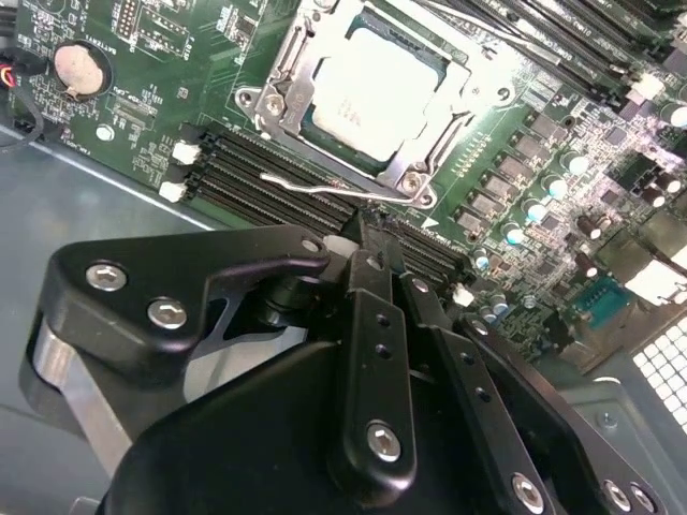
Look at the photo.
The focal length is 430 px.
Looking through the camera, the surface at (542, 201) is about two hundred millimetres away.
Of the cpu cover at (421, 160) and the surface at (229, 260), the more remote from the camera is the cpu cover at (421, 160).
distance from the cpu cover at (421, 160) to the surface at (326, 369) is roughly one hundred thirty-two millimetres
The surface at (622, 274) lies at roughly one hundred ninety-two millimetres from the camera.
